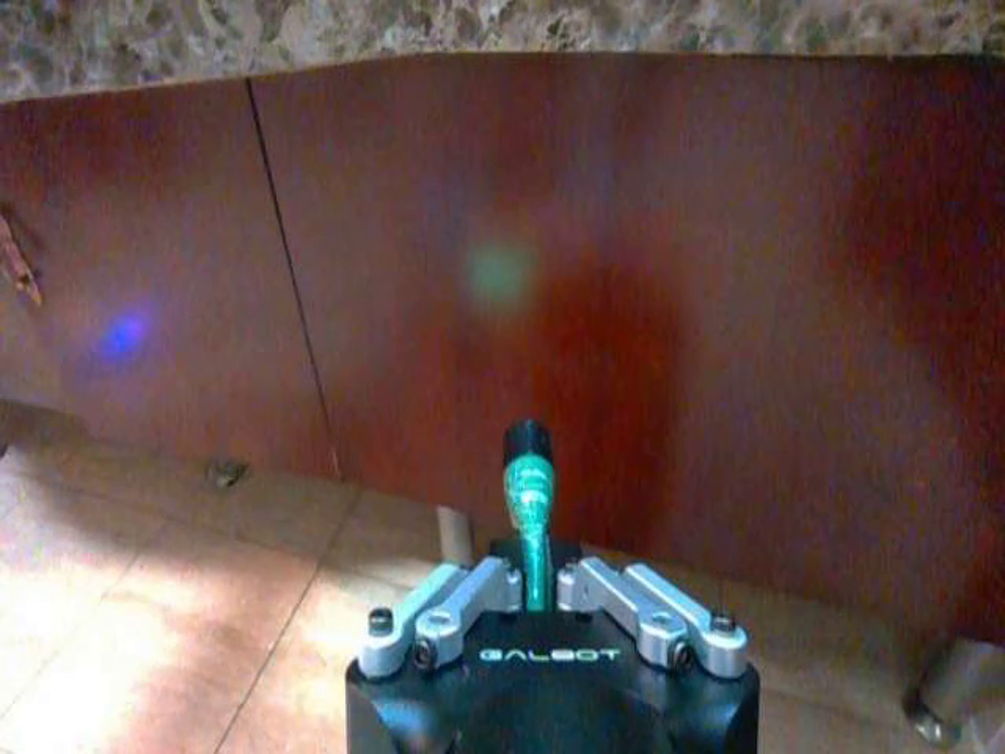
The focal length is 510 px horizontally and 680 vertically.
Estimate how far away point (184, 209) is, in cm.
51.8
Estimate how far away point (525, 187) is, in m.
0.408
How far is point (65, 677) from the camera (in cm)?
70.9
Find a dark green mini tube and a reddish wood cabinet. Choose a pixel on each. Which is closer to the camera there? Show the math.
Dark green mini tube: pixel (529, 500), depth ~ 21.1 cm
Reddish wood cabinet: pixel (707, 316), depth ~ 41.1 cm
Depths: 21.1 < 41.1
Closer to the camera: dark green mini tube
